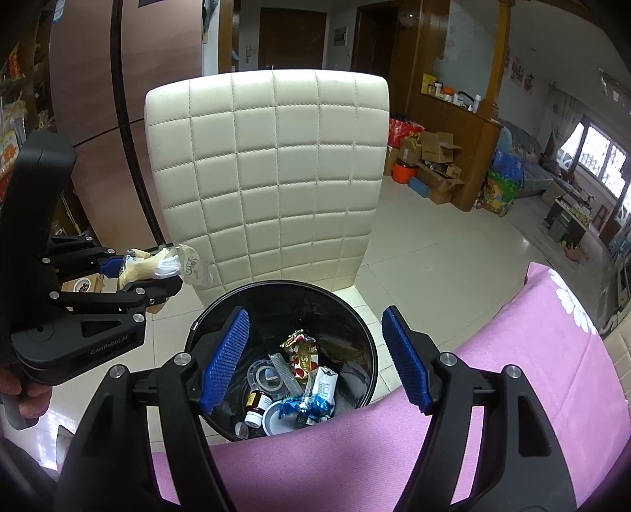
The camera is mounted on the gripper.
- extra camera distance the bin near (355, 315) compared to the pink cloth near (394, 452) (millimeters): 152
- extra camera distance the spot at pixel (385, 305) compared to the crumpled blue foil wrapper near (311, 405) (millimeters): 813
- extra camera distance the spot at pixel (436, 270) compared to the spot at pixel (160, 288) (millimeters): 1176
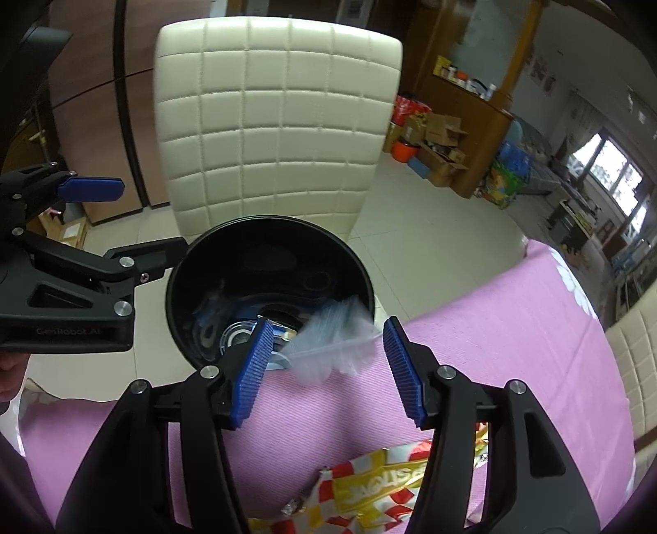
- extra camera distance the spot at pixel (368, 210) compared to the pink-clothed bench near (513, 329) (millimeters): 1297
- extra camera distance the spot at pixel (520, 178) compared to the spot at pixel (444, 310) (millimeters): 1530
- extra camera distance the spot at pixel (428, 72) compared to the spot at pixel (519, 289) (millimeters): 1471
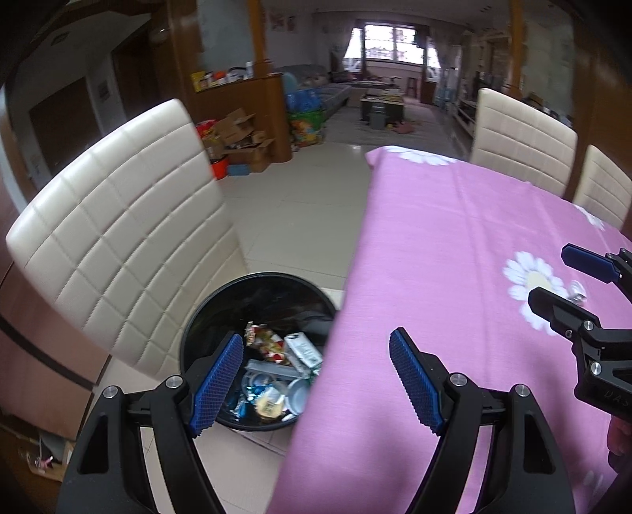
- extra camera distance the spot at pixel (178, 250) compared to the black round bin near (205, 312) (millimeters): 74
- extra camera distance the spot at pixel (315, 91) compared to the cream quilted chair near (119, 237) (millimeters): 1804
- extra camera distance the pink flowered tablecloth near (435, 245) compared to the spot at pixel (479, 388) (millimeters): 224
